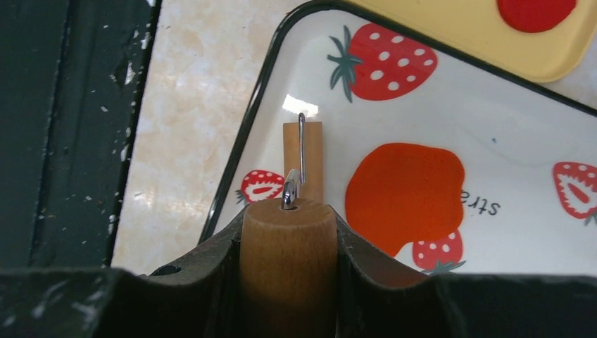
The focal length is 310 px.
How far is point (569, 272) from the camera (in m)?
0.275
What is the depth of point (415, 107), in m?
0.253
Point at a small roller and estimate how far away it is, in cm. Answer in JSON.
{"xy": [303, 158], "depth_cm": 24.0}
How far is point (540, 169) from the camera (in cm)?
26.2
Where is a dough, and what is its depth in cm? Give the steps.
Position in the image: (405, 193)
Edges: (345, 197), (461, 201)
Apparent span = √((461 - 345)² + (201 - 197)²) = 116 px
Real span ≈ 10.2 cm
Distance from the camera = focal length × real span / apparent span = 310 × 10.2 / 116 = 27.3 cm
